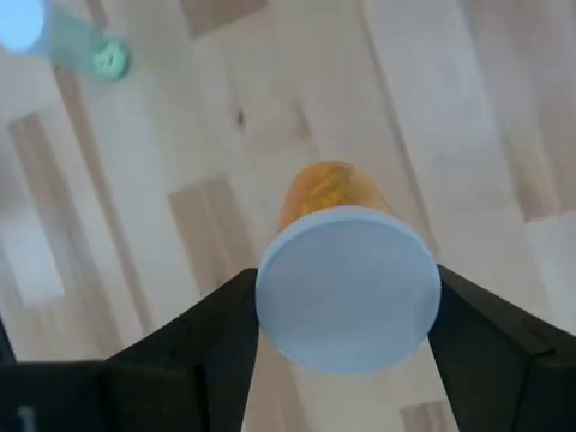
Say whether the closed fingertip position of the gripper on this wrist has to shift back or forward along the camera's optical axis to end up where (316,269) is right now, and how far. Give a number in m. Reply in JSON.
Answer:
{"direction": "back", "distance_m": 0.019}

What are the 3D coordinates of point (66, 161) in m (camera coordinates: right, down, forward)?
(-0.132, -0.033, 0.236)

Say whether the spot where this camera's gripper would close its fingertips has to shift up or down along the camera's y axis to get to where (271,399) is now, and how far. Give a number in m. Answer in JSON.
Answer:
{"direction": "down", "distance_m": 0.087}

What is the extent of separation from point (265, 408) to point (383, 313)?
0.164m

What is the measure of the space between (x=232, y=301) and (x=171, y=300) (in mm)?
163

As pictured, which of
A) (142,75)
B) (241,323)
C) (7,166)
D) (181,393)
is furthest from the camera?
(7,166)

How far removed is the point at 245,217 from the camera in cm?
21.7

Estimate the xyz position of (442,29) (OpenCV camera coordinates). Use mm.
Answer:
(75, -90, 185)

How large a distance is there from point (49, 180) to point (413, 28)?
0.734 ft

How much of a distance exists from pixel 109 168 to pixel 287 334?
0.179 m

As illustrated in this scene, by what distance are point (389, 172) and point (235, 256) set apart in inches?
3.76

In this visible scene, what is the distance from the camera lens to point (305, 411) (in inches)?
8.71

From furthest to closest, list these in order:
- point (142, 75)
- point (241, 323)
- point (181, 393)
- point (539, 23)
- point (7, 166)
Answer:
point (7, 166) → point (142, 75) → point (539, 23) → point (241, 323) → point (181, 393)

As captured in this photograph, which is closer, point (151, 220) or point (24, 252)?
point (151, 220)

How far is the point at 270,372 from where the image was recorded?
0.733 ft

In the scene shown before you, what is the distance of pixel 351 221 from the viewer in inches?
3.36

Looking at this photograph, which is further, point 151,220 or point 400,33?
point 151,220

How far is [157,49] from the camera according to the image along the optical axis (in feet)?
0.711

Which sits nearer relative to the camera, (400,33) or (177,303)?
(400,33)

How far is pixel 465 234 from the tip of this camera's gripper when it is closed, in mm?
113

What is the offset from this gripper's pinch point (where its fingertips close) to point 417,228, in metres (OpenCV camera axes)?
(0.052, -0.013, 0.089)

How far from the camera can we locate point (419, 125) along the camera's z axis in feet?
0.630

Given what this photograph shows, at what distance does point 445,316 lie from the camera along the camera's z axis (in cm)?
8.7

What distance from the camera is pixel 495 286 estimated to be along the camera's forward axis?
7.57 inches

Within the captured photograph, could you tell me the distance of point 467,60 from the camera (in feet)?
0.604

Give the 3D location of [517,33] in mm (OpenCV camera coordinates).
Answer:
(108, -86, 178)

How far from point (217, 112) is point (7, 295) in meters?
0.185
